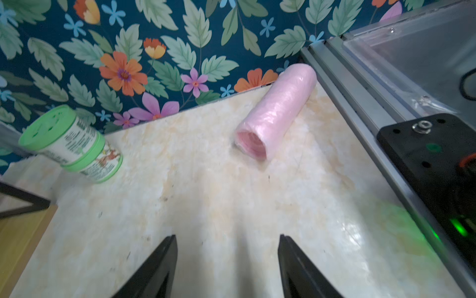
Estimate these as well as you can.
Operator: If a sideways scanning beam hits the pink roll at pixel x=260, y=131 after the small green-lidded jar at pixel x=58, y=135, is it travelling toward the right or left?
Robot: Right
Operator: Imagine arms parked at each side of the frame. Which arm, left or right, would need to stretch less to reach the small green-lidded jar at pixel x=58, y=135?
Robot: Left
